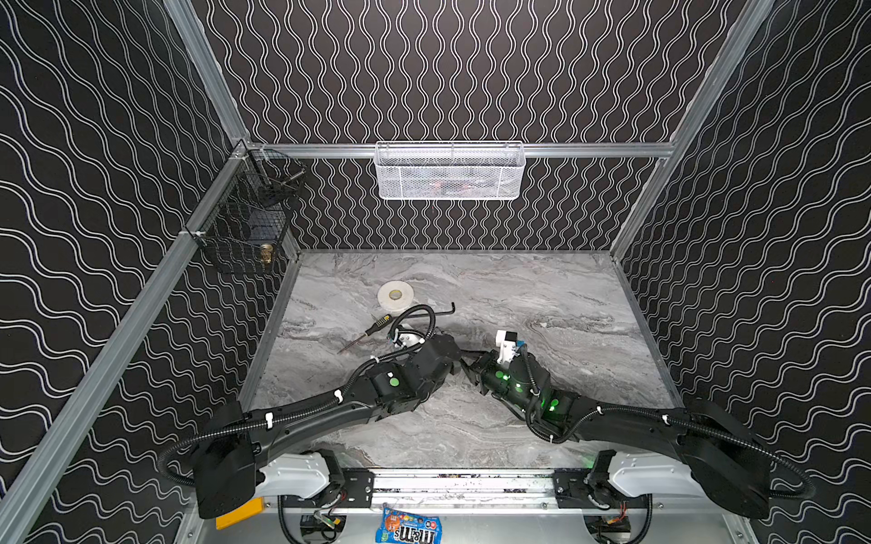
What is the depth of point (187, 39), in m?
0.729
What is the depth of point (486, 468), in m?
0.792
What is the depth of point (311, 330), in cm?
102.1
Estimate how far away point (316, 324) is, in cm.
103.6
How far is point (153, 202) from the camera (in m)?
0.649
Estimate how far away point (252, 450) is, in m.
0.411
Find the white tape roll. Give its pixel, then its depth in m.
(393, 296), 1.092 m
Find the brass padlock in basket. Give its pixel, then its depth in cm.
(265, 247), 82.6 cm
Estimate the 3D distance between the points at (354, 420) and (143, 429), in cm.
43.9
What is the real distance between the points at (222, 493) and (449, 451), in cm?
52.1
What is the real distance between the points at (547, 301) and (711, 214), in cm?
47.1
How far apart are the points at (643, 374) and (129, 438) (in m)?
1.162
